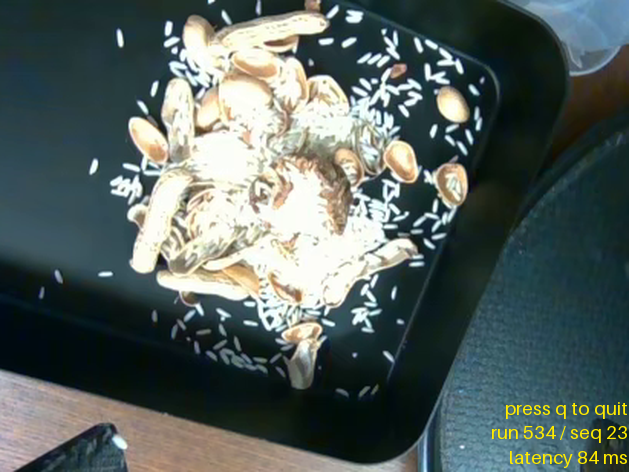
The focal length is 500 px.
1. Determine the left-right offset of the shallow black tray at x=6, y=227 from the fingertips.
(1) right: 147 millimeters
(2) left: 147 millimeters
(2)
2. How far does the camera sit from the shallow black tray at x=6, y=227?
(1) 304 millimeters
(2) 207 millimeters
(2)
